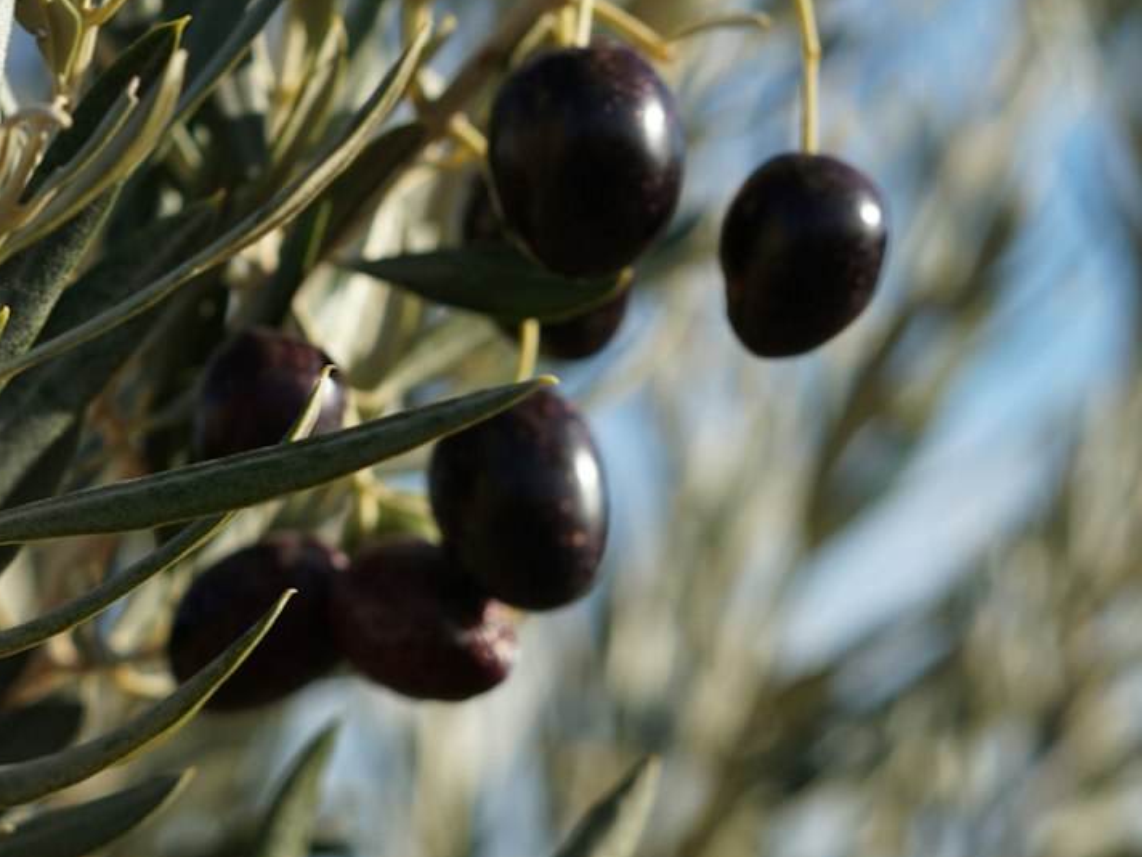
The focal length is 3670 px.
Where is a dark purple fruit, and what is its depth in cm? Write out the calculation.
Location: (584, 158)
Edges: (579, 47), (592, 278)
Apparent size = √((592 - 579)² + (278 - 47)²) = 231 px
Actual size ≈ 2.1 cm
Depth = focal length · actual size / apparent size = 3670 · 2.1 / 231 = 33.4 cm
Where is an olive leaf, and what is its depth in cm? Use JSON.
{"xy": [222, 480], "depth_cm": 27.0}
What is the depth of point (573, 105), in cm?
32.7
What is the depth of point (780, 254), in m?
0.340
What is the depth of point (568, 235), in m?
0.325
